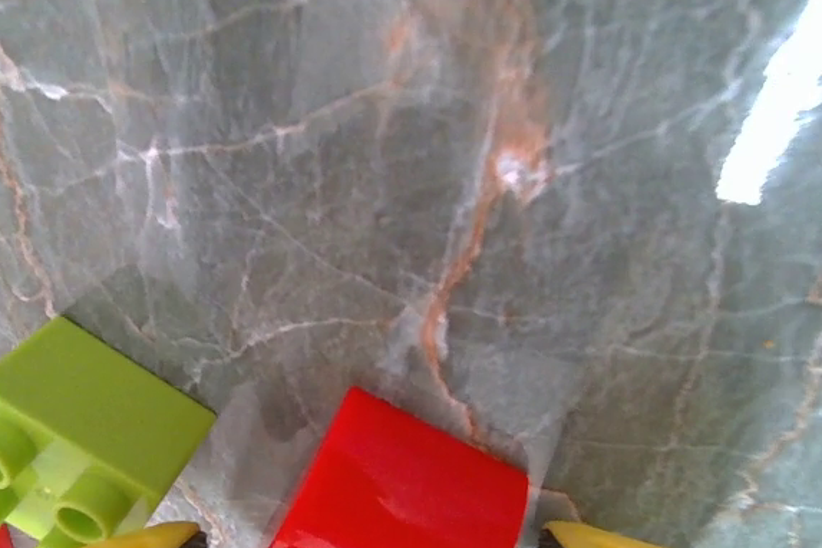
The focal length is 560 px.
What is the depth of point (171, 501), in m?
0.114
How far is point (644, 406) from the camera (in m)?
0.075
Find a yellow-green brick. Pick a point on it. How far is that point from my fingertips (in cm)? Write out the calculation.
Where the fingertips would meet: at (371, 546), depth ≈ 9.3 cm
Yellow-green brick: at (73, 441), depth ≈ 8.1 cm
Forward = object depth - fingertip depth = 8.1 - 9.3 = -1.2 cm
Right of the fingertips ≈ -4.3 cm
Down from the fingertips ≈ -2.0 cm
Straight-line distance = √(forward² + right² + down²) = √((-1.2)² + (-4.3)² + (-2.0)²) = 4.9 cm
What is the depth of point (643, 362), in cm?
7.2
